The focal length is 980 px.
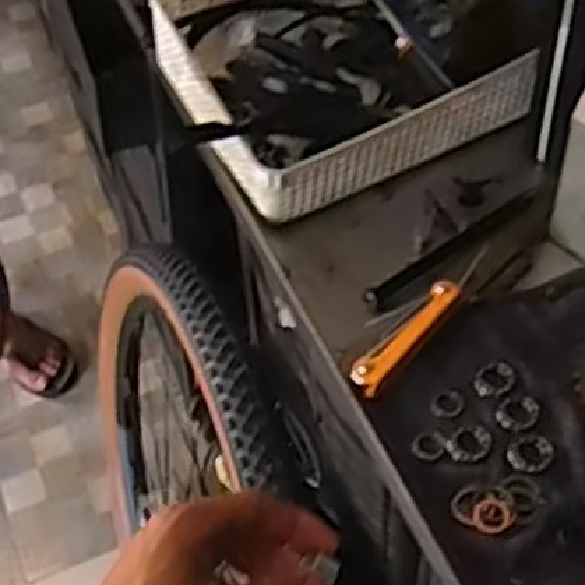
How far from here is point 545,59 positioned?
0.77m

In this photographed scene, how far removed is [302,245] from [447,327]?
14.2 centimetres

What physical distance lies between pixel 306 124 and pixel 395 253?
4.97 inches

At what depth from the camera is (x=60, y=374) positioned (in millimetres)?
1725

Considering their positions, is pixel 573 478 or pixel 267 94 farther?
pixel 267 94

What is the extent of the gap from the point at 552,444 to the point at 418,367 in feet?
0.36

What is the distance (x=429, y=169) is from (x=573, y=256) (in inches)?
5.73

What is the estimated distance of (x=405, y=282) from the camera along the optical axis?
76.4cm

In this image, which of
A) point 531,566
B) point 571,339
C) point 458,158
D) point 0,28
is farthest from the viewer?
point 0,28

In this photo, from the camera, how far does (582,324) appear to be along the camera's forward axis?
2.437 ft

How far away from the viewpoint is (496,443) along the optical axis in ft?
2.21

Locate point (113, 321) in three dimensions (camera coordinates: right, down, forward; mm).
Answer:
(-232, 38, 1273)

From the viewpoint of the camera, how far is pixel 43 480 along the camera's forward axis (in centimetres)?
161.1

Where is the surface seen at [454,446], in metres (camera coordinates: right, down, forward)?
(0.112, 0.107, 0.673)

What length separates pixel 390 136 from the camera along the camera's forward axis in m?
0.79

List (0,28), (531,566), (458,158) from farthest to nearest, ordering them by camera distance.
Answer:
(0,28), (458,158), (531,566)

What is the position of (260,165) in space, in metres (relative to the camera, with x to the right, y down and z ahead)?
(-0.025, -0.097, 0.757)

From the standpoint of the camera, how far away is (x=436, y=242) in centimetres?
79.4

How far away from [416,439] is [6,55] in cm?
195.8

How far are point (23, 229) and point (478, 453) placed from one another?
1457 mm

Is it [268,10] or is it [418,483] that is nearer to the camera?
[418,483]

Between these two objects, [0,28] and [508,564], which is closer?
[508,564]

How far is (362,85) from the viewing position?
2.932ft
